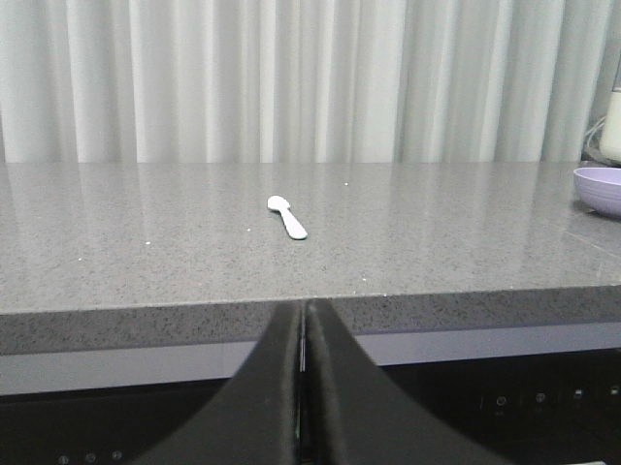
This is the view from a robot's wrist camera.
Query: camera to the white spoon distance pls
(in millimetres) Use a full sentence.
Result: From the viewpoint of this photo, the white spoon is 604 millimetres away.
